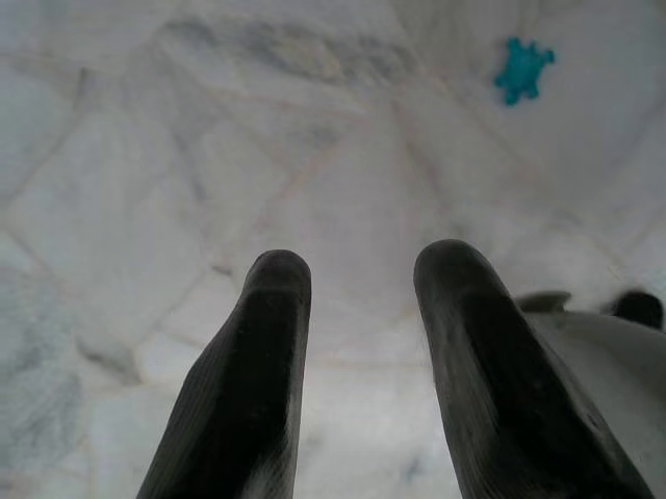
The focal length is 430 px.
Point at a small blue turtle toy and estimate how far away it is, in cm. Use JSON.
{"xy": [518, 77], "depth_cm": 59.2}
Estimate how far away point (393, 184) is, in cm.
61.8
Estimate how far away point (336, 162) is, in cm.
62.4
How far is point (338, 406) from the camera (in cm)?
63.5
